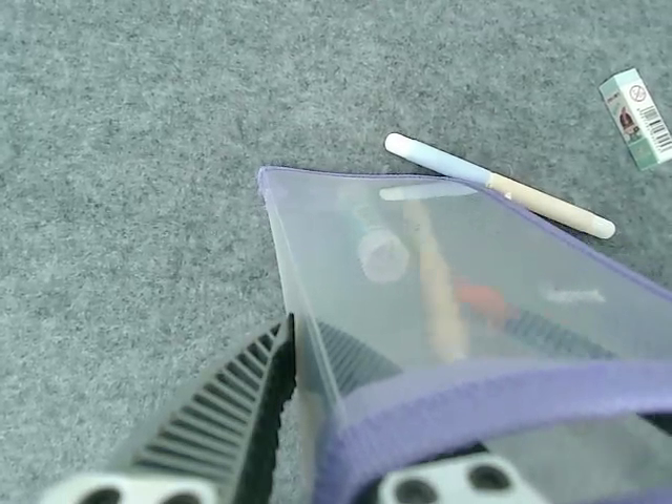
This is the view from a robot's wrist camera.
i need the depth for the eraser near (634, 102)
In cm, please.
Estimated at 28.3 cm.
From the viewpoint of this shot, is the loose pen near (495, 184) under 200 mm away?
nope
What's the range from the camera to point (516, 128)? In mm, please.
288 mm or so.
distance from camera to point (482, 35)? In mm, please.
Close to 296 mm.
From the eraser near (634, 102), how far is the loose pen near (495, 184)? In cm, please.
Straight line: 10.1 cm.
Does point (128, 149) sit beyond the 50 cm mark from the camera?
nope
